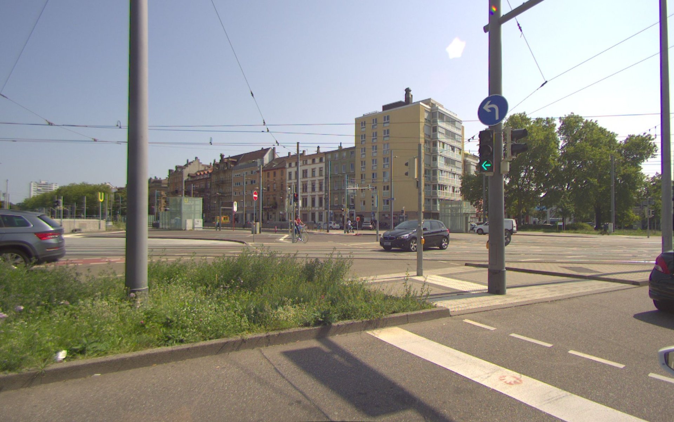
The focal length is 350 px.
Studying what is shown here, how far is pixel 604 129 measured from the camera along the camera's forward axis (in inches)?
2649

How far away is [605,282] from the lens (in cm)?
801

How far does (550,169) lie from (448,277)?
57667 mm

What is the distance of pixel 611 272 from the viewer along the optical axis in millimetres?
8745

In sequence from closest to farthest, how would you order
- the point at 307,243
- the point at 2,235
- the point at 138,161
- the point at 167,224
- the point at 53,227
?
the point at 138,161, the point at 2,235, the point at 53,227, the point at 307,243, the point at 167,224

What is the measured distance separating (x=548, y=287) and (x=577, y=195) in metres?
61.8

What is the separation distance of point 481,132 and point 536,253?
1075 centimetres

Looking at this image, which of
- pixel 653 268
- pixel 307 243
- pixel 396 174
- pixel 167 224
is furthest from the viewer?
pixel 396 174

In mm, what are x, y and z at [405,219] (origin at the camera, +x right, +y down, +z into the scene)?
(12619, 1066, 65970)

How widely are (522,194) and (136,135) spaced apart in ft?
210

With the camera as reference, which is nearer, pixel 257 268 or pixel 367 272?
pixel 257 268

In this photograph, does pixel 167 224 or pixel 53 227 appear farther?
pixel 167 224

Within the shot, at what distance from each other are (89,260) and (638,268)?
46.7ft

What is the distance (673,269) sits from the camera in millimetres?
5103

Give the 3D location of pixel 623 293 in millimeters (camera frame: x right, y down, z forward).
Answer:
(5761, 1563, 7005)

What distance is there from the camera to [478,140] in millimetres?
6864

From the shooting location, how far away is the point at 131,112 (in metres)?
4.94

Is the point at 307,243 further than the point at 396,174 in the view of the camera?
No

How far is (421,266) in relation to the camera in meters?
11.1

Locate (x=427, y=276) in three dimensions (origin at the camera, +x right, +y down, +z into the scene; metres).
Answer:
(2.24, 1.55, 8.83)

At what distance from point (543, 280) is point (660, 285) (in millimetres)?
2674

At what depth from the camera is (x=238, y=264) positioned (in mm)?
6305

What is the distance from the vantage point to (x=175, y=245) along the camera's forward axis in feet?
57.8
